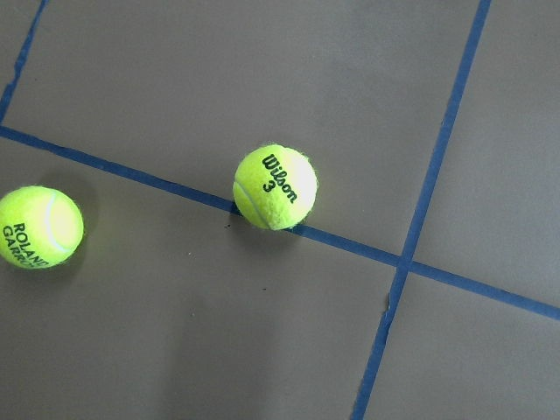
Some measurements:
What's the camera's distance to the spot at (273,99) in millimetres?

374

please estimate depth for the spot at (429,245)
(Unit: millimetres)

355

How far does the camera sit from the spot at (502,373) in millimetres?

343

